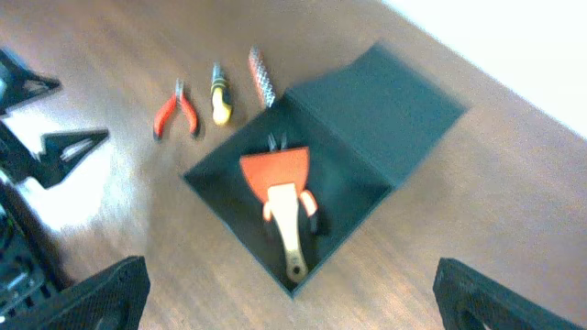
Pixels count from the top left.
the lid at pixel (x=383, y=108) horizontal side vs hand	Right.
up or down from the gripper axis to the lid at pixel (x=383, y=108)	Down.
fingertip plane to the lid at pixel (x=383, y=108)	40.5 cm.
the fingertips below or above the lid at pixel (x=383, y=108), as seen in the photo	Below.
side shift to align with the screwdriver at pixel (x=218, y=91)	Left: 12.0 cm.
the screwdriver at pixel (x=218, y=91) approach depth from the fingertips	41.5 cm.
